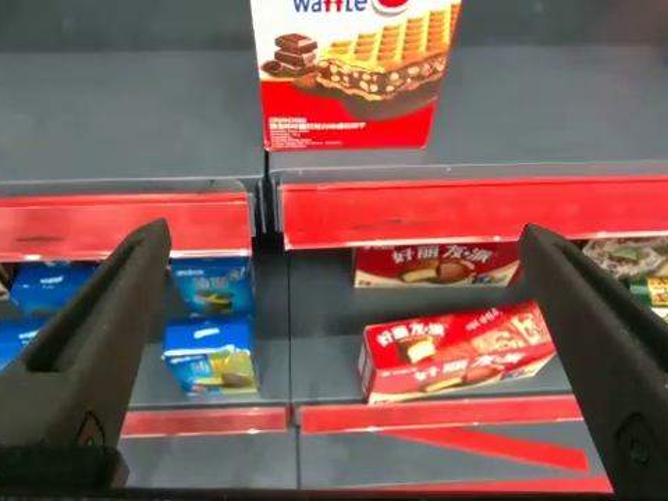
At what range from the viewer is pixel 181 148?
0.926 feet

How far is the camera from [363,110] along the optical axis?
0.853 feet

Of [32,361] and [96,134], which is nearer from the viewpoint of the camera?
[32,361]

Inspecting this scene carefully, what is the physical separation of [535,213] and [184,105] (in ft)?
0.797

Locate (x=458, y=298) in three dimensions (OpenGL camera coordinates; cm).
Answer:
(18.9, -7.4, -70.2)

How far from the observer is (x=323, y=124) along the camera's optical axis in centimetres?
26.5

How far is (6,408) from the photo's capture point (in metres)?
0.067

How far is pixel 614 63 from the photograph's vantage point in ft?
1.157

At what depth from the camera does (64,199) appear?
26.0cm

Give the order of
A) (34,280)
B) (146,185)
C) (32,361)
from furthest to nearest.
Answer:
(34,280)
(146,185)
(32,361)

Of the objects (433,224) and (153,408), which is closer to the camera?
(433,224)

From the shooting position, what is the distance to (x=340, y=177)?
10.94 inches

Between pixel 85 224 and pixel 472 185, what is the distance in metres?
0.239

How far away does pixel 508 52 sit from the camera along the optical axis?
13.99 inches

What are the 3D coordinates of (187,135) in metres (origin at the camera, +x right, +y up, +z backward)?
(-0.095, 0.074, -0.289)

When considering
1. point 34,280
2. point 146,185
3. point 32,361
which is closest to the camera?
point 32,361

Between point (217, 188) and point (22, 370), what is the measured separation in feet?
0.684

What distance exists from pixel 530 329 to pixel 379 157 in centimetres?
38.3

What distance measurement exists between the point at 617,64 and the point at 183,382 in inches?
21.71

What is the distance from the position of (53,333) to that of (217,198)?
199 millimetres

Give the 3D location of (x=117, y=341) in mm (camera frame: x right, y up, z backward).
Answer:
(-43, -18, -88)

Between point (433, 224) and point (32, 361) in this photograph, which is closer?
point (32, 361)

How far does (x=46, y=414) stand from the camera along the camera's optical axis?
0.066 metres
